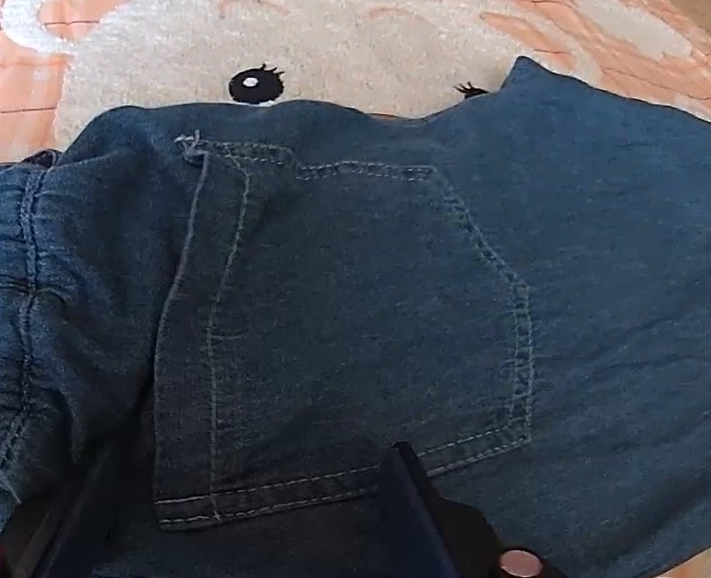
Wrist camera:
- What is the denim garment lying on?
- A patterned blanket
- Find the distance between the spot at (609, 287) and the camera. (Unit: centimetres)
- Roughly 19.5 cm from the viewpoint.
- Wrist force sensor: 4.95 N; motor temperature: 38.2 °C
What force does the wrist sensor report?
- 4.95 N
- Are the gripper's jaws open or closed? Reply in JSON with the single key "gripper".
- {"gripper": "open"}
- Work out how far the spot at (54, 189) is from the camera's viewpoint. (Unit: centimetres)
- About 11.0 cm from the camera.
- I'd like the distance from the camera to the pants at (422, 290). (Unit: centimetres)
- Around 15.9 cm.
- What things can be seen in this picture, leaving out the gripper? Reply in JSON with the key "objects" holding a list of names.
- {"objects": ["blue denim garment", "peach and cream blanket"]}
